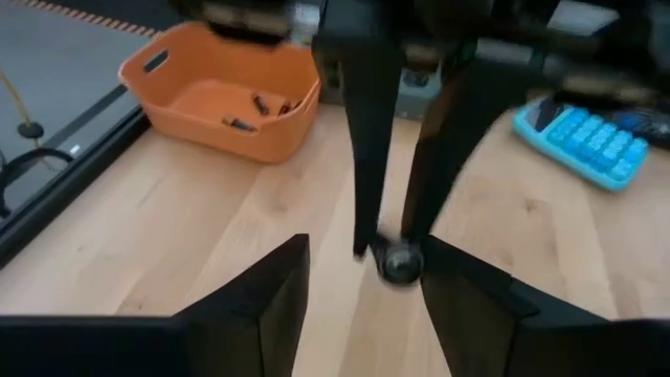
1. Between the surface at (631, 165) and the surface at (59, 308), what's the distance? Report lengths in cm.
61.4
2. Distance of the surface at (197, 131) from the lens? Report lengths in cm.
37.5
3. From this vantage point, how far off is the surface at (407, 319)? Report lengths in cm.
29.1
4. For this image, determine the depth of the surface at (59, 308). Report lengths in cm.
27.2
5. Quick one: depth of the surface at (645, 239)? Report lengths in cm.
36.9
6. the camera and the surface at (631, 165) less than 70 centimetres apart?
yes
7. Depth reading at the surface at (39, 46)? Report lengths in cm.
199.5
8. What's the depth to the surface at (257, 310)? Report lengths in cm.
6.0
